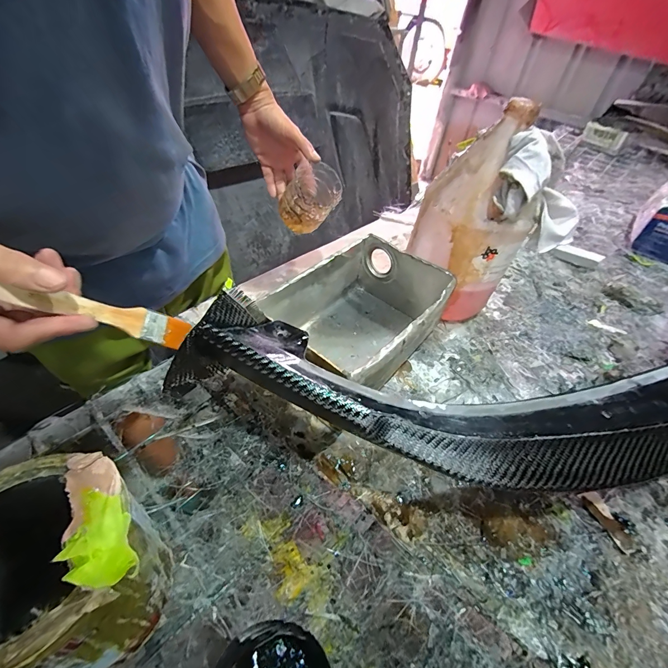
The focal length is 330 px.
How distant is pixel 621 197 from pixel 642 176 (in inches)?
9.99

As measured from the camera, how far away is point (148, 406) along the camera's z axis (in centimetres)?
38.5

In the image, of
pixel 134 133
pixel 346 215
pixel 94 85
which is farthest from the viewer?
pixel 346 215

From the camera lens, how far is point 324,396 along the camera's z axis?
26.9cm

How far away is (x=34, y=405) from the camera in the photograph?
2.643ft

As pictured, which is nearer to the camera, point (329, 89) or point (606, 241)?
point (606, 241)

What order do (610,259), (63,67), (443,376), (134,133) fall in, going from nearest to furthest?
(63,67)
(134,133)
(443,376)
(610,259)

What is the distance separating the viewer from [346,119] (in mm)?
1454

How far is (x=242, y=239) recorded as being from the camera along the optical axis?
128.4cm

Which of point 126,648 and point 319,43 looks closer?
point 126,648

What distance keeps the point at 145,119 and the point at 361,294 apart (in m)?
0.37

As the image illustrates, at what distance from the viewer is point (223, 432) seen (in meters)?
0.38

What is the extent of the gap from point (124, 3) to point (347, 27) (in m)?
1.48

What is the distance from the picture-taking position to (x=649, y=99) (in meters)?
1.89

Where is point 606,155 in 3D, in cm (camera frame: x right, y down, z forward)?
(102.9, -67.3, 123.5)

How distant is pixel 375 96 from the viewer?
1.54 meters

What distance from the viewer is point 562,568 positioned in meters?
0.30

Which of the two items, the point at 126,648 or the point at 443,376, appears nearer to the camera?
the point at 126,648

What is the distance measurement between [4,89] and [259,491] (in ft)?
1.16

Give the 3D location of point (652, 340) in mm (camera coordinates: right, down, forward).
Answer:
(530, 12, 544)

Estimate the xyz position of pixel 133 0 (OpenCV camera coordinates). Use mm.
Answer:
(-130, -216, 212)

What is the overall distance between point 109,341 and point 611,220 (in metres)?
1.19

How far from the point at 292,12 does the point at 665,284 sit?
133.7 cm
